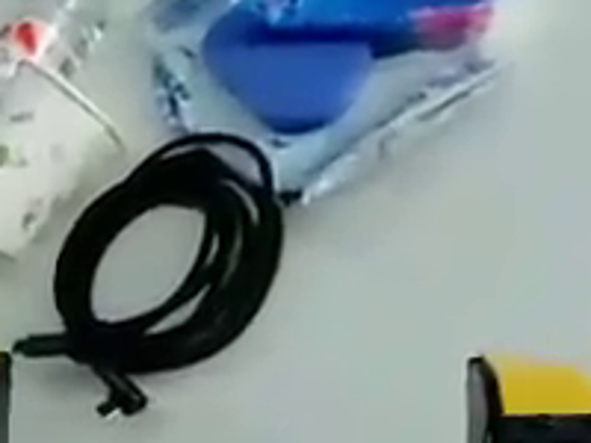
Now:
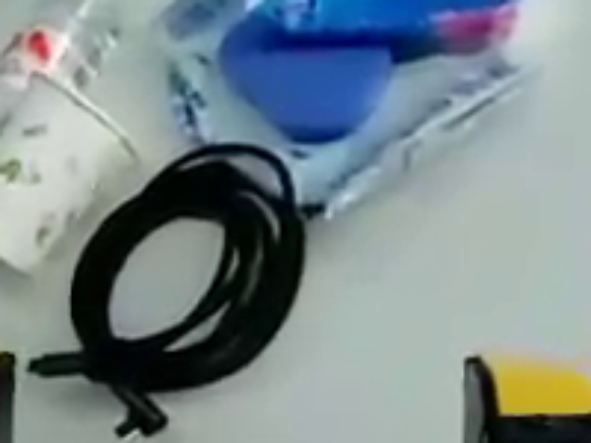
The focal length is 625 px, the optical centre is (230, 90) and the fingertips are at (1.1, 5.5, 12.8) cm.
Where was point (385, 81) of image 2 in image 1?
[365, 74]
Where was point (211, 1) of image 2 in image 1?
out of view
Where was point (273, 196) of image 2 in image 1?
[252, 184]
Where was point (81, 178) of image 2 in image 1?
[66, 165]
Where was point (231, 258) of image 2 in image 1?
[212, 243]
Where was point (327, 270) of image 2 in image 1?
[305, 255]
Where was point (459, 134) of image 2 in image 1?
[434, 125]
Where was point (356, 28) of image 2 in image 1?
[337, 22]
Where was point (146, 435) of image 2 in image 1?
[127, 415]
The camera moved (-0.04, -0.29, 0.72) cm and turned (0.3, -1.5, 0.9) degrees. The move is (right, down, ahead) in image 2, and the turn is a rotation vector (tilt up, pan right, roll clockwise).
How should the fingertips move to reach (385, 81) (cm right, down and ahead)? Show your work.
Match in image 1: (365, 74)
Lens distortion: small
Corrected for the turn = (365, 74) rotated by (-0.3, 1.5, -0.9) degrees = (382, 75)
Disparity in y = 75 − 81 = -6 px, too small to triangulate
Depth by eye ≈ 26.7 cm
Right of the camera ≈ 6.8 cm
Down from the camera ≈ -0.4 cm
Offset = (right, down, depth) − fingertips = (6.8, -0.4, 26.7) − (1.1, 5.5, 12.8) = (5.7, -5.9, 13.9) cm
Would closing now pinch that exact spot? no
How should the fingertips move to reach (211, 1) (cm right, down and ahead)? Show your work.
Match in image 1: out of view, so can't triangulate
Depth by eye ≈ 36.8 cm
Right of the camera = (x − centre x) × depth ÷ focal length = (211 − 230) × 36.8 ÷ 625 = -1.1 cm
Down from the camera = (y − centre y) × depth ÷ focal length = (1 − 90) × 36.8 ÷ 625 = -5.2 cm
Offset = (right, down, depth) − fingertips = (-1.1, -5.2, 36.8) − (1.1, 5.5, 12.8) = (-2.2, -10.7, 24.0) cm
Would closing now pinch that exact spot? no
